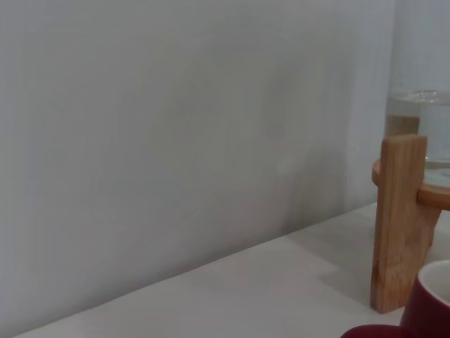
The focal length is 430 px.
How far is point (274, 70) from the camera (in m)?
0.435
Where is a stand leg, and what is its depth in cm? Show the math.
Location: (405, 223)
Opposite edges: (402, 305), (413, 135)
Size in the image = √((413 - 402)² + (305 - 135)²) = 170 px
True size ≈ 13.8 cm
Distance from the camera = focal length · true size / size in the image = 430 · 13.8 / 170 = 34.9 cm
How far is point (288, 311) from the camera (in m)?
0.350
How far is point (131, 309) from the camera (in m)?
0.358
